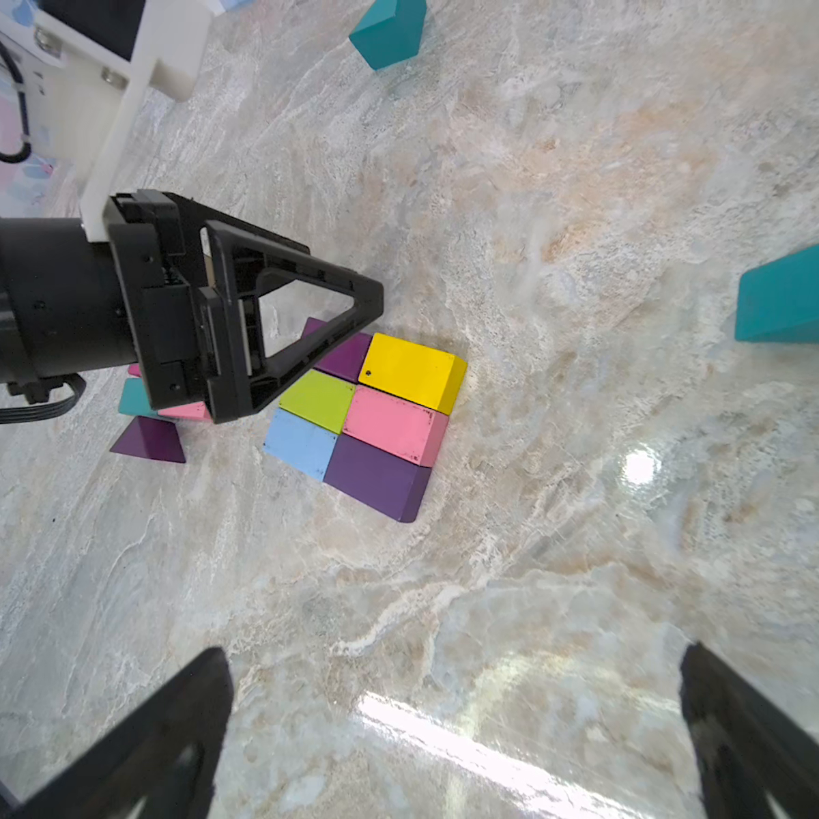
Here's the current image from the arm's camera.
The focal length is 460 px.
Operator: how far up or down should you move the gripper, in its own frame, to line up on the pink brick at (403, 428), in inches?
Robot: 1.4 inches down
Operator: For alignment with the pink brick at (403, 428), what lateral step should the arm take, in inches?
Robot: 1.4 inches to the left
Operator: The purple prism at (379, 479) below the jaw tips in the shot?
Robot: No
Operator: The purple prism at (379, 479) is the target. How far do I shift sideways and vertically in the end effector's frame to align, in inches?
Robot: 1.9 inches to the left, then 2.3 inches down
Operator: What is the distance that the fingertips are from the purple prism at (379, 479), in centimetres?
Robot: 16.8 centimetres
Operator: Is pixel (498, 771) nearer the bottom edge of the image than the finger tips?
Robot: Yes
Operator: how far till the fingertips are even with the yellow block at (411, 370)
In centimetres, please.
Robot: 18.1 centimetres
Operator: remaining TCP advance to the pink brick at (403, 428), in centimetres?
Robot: 16.2 centimetres
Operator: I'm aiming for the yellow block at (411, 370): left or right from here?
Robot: Left
